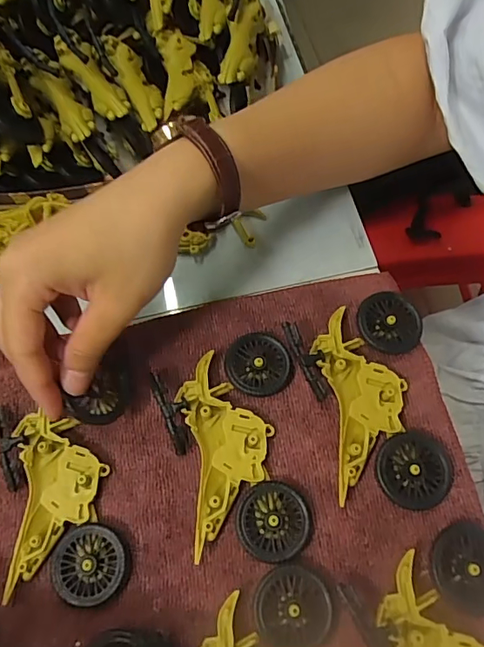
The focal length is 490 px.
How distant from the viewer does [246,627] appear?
9.24 inches

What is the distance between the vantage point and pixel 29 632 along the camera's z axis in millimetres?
241

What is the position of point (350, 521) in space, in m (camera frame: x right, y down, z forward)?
(0.056, 0.101, 0.253)

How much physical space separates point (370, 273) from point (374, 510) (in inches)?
5.73

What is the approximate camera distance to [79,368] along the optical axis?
24.2 centimetres

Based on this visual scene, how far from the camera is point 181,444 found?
27.7 cm

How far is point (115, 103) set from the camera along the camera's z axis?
314 millimetres

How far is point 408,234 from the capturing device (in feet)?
2.211

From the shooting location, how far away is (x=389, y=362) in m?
0.285

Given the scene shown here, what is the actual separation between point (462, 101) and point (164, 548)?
0.289 meters

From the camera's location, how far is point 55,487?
0.261 meters

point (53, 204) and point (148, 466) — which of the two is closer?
point (148, 466)

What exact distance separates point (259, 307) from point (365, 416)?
0.298ft

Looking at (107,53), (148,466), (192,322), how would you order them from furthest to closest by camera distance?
(107,53), (192,322), (148,466)

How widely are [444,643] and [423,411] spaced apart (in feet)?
0.359

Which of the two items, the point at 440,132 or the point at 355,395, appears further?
the point at 440,132

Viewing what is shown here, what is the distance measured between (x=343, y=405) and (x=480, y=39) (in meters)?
0.203

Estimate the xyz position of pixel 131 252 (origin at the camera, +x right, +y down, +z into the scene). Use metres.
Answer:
(-0.048, -0.031, 0.214)

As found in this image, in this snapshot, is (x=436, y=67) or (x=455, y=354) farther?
(x=455, y=354)

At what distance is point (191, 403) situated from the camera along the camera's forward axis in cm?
27.6

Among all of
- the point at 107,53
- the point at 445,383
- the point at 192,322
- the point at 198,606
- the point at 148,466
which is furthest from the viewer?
the point at 445,383

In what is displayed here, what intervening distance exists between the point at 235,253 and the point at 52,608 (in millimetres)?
225

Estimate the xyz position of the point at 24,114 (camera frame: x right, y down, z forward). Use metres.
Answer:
(-0.133, -0.128, 0.302)
